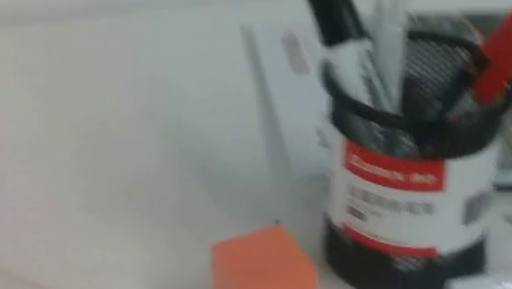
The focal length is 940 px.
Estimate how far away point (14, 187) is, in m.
0.543
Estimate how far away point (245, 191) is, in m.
0.546
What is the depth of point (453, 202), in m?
0.439
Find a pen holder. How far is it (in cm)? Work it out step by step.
Pixel: (410, 174)
Edge pixels: (332, 166), (495, 166)
Size in pixels = 495 - 332 = 163 px
Real size ≈ 7.8 cm
Distance = focal length · real size / size in pixels = 940 · 7.8 / 163 = 45.0 cm
